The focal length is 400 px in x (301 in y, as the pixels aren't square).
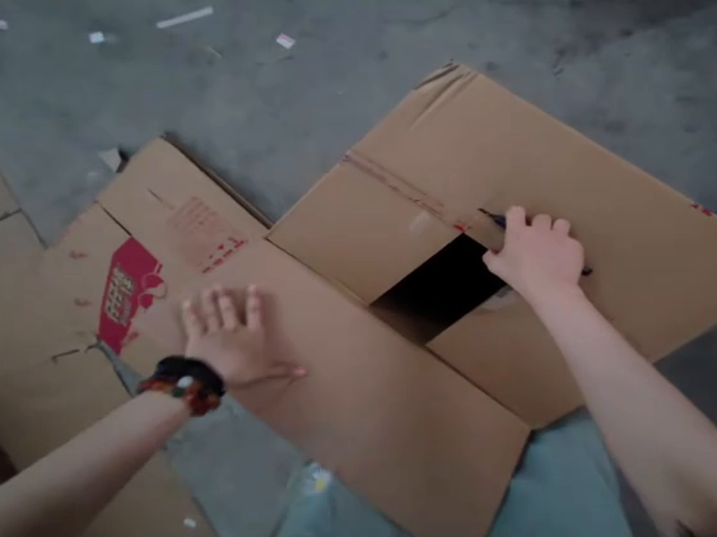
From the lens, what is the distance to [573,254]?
1.244ft

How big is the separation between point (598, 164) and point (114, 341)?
1623mm

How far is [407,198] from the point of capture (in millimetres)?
462

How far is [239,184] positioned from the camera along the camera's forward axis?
108.6 cm

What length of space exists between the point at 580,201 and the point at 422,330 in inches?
11.95

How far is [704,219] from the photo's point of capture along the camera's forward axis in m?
0.36

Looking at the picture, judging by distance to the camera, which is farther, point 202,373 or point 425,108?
point 425,108

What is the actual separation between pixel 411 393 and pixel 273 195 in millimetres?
775

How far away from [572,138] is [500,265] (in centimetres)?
19.2

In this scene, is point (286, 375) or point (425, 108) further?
point (286, 375)

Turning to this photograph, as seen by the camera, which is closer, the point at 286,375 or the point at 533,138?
the point at 533,138

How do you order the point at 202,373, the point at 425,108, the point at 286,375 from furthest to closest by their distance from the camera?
the point at 286,375 → the point at 425,108 → the point at 202,373

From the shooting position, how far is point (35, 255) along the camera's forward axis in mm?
1485

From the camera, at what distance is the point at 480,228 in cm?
45.0

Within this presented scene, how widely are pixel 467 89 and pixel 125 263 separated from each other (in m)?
1.29

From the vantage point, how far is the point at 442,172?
0.43 meters

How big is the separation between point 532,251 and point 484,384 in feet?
0.82

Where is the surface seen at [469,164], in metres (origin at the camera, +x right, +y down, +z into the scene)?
(0.126, -0.155, 0.421)

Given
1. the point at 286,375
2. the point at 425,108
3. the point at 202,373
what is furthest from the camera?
the point at 286,375

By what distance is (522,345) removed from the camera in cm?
48.8

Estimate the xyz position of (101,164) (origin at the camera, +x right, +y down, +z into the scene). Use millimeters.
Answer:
(-754, -415, 1204)

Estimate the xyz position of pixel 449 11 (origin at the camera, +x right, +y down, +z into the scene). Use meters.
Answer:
(0.198, -0.744, 0.759)

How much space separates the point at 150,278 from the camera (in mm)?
1327
